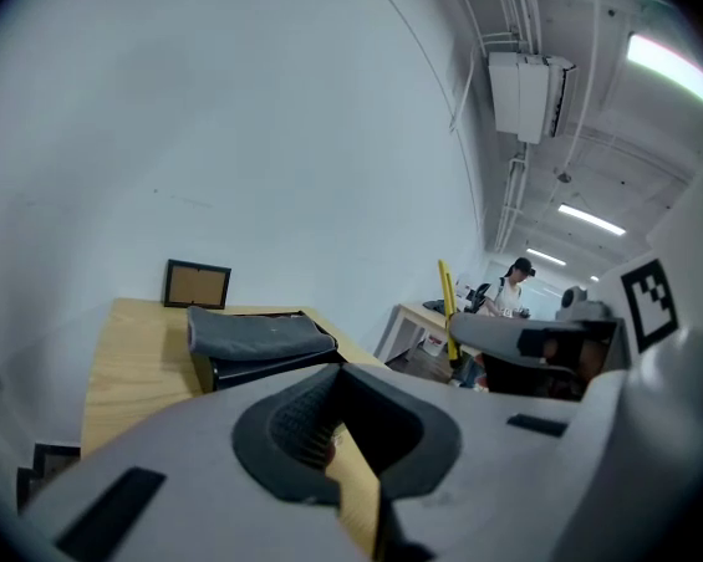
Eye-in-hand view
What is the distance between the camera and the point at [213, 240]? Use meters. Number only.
0.37
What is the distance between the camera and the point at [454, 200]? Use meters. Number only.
1.51
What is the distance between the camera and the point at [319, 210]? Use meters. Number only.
0.56
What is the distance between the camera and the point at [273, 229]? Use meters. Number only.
0.47
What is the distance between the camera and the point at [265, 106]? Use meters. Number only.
0.32
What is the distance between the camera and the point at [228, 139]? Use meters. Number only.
0.30
